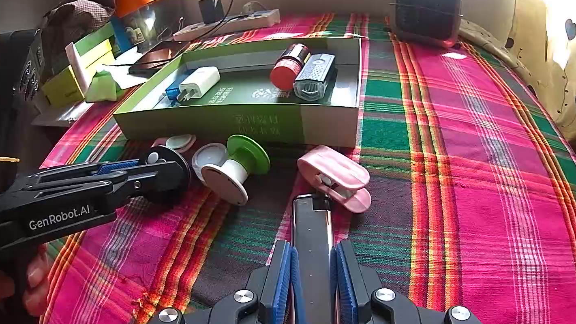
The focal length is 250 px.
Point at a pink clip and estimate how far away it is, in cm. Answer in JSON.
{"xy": [336, 177], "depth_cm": 13.2}
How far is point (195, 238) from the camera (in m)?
0.139
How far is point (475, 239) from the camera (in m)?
0.123
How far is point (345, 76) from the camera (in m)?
0.245
